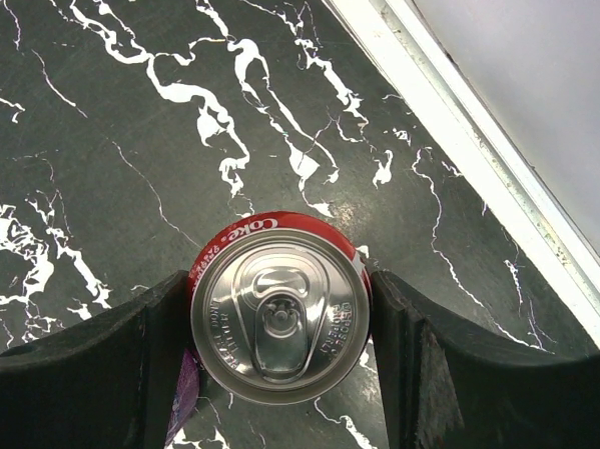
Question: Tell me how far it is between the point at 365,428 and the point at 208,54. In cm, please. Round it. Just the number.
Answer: 24

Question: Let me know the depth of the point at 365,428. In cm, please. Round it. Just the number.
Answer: 23

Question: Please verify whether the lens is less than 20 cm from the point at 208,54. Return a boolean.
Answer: false

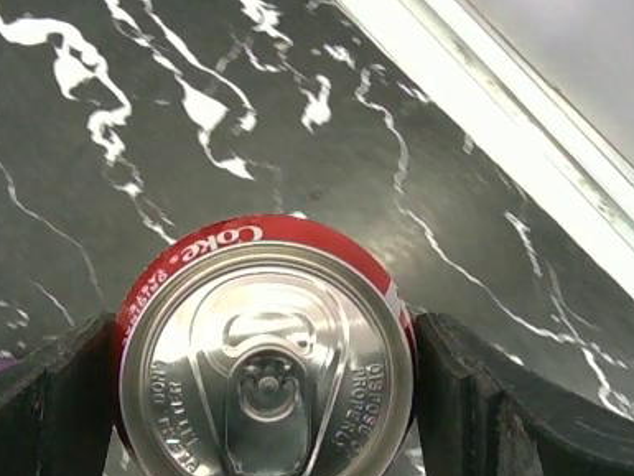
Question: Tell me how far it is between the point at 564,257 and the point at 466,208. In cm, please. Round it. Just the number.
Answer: 4

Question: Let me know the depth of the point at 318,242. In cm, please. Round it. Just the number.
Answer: 12

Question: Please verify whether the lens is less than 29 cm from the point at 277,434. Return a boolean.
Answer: true

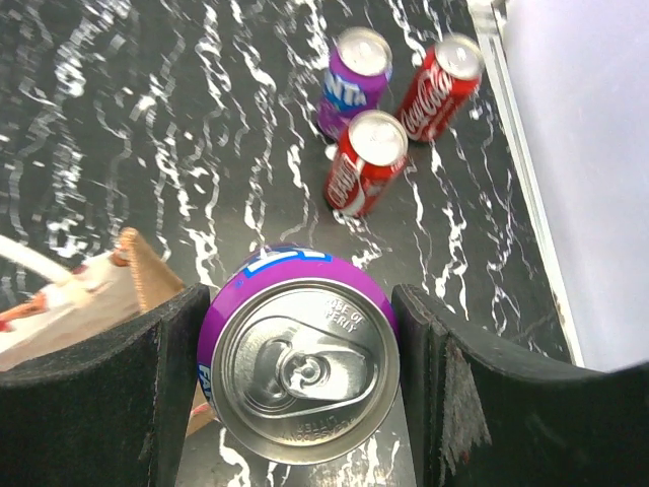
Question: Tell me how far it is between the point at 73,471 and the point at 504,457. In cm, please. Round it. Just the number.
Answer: 7

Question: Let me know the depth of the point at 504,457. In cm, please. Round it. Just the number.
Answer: 7

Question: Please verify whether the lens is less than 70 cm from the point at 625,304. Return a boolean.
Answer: true

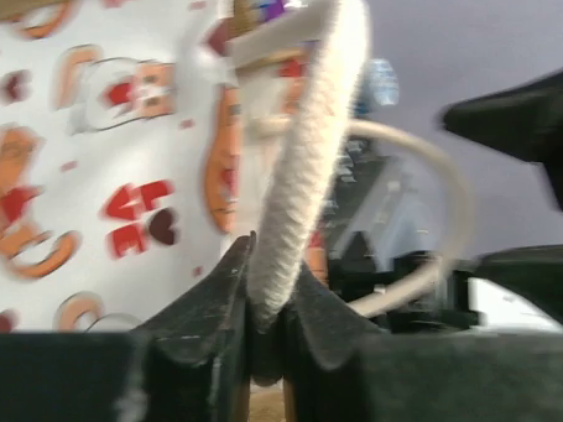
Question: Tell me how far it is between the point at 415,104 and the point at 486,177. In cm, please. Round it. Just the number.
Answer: 15

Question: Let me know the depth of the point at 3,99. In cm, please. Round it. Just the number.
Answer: 18

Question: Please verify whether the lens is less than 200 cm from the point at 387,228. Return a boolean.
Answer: true

